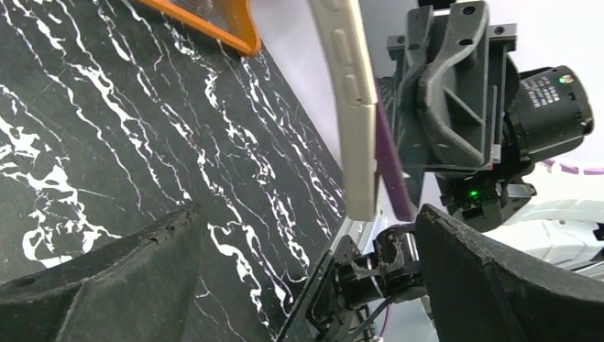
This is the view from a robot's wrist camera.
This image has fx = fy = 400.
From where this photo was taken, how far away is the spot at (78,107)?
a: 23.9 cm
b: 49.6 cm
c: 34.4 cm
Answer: c
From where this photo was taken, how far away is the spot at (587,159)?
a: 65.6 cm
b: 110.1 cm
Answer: a
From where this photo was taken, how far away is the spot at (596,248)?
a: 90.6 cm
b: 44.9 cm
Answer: b
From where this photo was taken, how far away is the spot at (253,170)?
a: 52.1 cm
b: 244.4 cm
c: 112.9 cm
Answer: a
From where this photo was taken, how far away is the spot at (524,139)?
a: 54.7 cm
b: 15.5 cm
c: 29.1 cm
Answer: c
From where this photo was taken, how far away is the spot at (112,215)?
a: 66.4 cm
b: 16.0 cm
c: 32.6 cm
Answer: c
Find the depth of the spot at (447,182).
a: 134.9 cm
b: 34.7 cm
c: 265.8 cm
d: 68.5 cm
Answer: b
